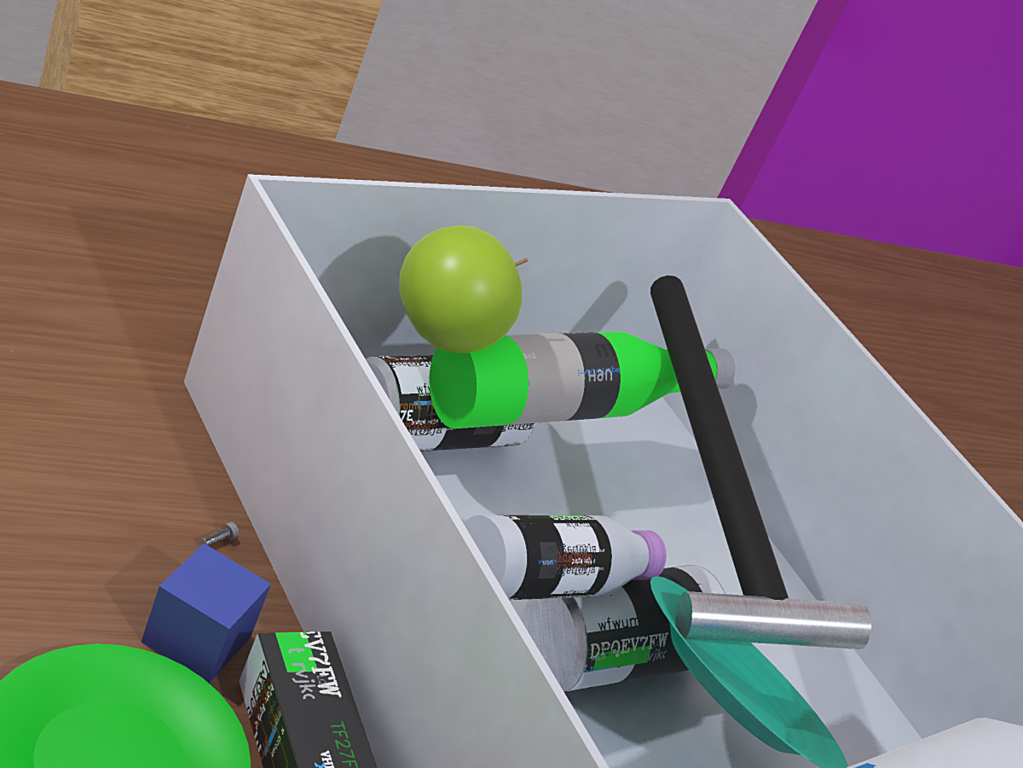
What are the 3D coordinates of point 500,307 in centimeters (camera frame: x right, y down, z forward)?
(-0.7, -4.7, 97.0)

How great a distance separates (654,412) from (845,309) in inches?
13.79

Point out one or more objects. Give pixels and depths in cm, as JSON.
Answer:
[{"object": "cube", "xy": [205, 612], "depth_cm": 85.8}, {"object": "plate", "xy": [751, 689], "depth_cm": 94.2}]

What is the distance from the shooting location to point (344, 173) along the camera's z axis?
1376 millimetres

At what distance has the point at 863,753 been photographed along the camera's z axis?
1026 millimetres

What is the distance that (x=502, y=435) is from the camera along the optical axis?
1.103m

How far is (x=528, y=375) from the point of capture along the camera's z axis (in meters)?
1.031

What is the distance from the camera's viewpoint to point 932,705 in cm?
105.0

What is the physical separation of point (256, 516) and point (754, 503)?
12.22 inches

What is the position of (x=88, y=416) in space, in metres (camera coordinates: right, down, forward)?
(-0.272, 0.021, 1.016)

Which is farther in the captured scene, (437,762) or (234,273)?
(234,273)

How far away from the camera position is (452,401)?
3.396 ft

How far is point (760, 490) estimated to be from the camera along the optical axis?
1181 millimetres

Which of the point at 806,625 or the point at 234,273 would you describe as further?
the point at 234,273

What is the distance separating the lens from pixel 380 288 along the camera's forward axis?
3.595 feet

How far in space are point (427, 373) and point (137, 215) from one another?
299 millimetres

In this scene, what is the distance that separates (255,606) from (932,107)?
133.1cm

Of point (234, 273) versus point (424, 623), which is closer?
point (424, 623)
